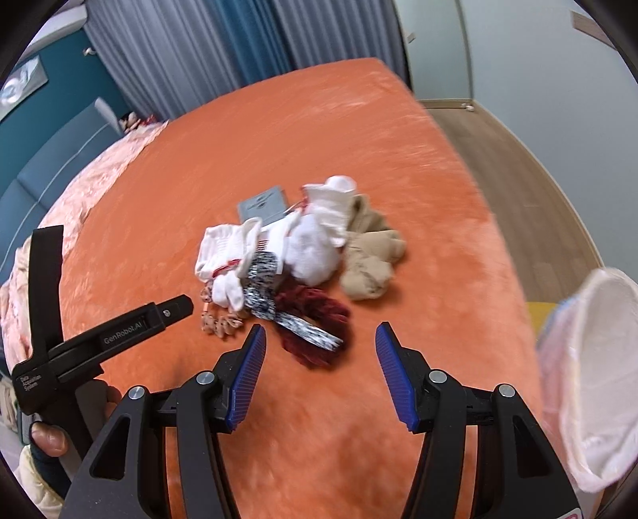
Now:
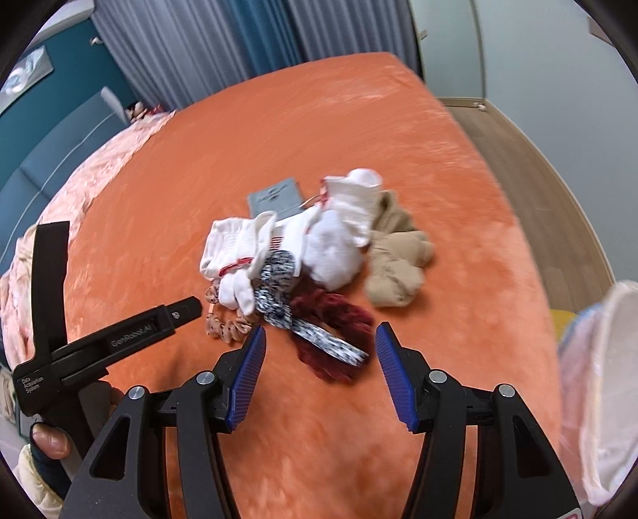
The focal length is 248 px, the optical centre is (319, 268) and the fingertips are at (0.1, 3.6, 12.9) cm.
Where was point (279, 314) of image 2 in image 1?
[264, 308]
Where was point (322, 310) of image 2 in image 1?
[303, 303]
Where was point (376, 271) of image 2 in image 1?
[350, 267]
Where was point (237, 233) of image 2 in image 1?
[228, 238]
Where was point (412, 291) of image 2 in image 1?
[382, 283]
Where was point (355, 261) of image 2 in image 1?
[332, 259]
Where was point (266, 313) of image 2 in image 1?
[253, 308]
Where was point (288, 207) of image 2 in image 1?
[274, 213]
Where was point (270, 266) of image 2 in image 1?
[256, 266]
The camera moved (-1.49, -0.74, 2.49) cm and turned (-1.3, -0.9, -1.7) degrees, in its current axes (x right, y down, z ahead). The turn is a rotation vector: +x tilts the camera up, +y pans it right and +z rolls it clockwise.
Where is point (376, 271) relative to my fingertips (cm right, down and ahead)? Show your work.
Match in image 1: (350, 267)
Lens distortion: small
Corrected for the turn = (350, 267) rotated by (1.3, 0.9, 1.7) degrees = (354, 262)
Shift in x = 354 - 376 = -22 px
Pixels from centre = 354 - 319 = 35 px
Depth = (focal length * move right - pixels from centre * move ahead) / shift = (248 * (-1.49) - 35 * 2.49) / (-22) = (-369.52 - 87.15) / (-22) = -456.67 / (-22) = 20.8 cm
Right of the camera = (x - centre x) * depth / focal length = (376 - 319) * 20.8 / 248 = 4.8 cm
Down from the camera = (y - centre y) * depth / focal length = (271 - 268) * 20.8 / 248 = 0.3 cm
From the fingertips = (right, down, depth) - fingertips = (4.8, 0.3, 20.8) - (0.1, 3.6, 12.9) = (4.7, -3.3, 7.9) cm
Would the fingertips close on that exact spot? no
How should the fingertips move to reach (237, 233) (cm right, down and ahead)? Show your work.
Match in image 1: (228, 238)
Lens distortion: small
Corrected for the turn = (228, 238) rotated by (1.3, 0.9, 1.7) degrees = (233, 230)
Shift in x = 233 - 237 = -4 px, too small to triangulate
Estimated depth ≈ 25.3 cm
Right of the camera ≈ -8.7 cm
Down from the camera ≈ -3.7 cm
From the fingertips = (right, down, depth) - fingertips = (-8.7, -3.7, 25.3) - (0.1, 3.6, 12.9) = (-8.8, -7.3, 12.4) cm
Would the fingertips close on that exact spot? no
